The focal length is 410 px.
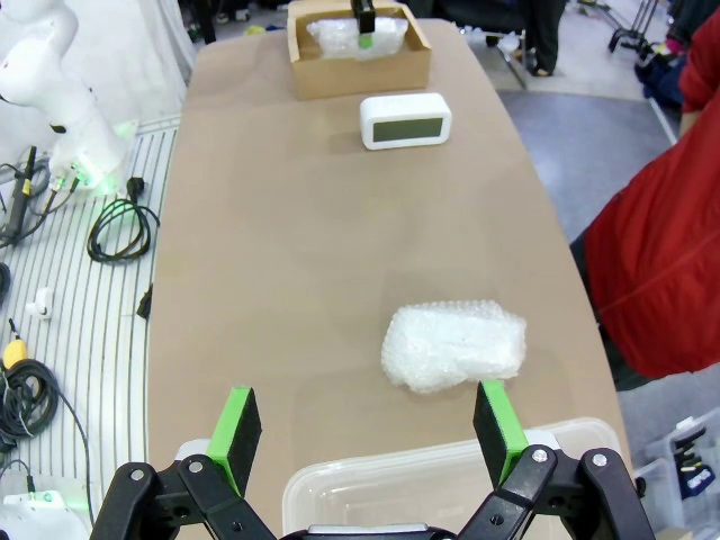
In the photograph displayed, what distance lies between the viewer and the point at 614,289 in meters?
0.606

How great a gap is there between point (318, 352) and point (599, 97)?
101.47 inches

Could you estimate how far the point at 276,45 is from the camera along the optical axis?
2.578 feet

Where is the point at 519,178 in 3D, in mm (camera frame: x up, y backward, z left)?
(156, -603, -249)

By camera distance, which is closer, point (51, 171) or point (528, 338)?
point (528, 338)

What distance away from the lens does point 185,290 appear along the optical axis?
0.523 metres

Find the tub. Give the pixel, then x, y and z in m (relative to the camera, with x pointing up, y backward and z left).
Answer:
(393, 479), at (-0.203, -0.377, -0.032)

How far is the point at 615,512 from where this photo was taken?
2.66 inches

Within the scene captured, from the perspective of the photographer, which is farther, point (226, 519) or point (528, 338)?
point (528, 338)

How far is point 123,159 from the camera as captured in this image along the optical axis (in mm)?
806

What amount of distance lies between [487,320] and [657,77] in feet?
9.510

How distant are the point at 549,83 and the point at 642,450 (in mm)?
2076

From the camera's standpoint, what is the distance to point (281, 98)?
69.5cm

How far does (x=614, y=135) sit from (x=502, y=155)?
192.8cm

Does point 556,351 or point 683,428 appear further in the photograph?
point 683,428

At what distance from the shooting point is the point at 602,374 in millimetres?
461

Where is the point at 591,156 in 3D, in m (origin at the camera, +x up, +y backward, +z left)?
(0.634, -1.868, -1.214)

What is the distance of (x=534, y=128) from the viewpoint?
1937 millimetres
